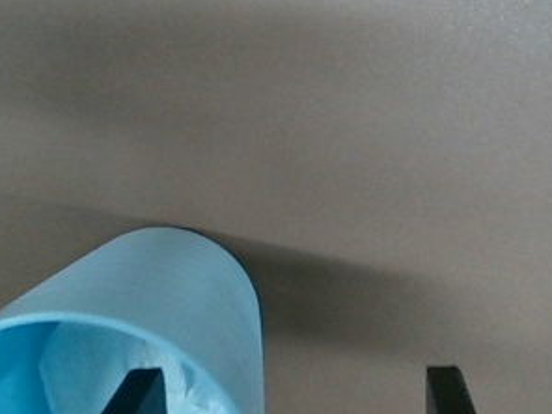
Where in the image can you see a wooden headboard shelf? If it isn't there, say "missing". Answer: missing
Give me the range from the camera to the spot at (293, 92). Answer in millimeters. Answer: Its depth is about 205 millimeters.
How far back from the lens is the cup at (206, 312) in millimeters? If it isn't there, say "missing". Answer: It's about 172 millimeters away.
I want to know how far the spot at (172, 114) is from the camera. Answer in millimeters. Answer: I'd say 211 millimeters.
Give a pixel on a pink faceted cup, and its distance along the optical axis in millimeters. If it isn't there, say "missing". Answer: missing
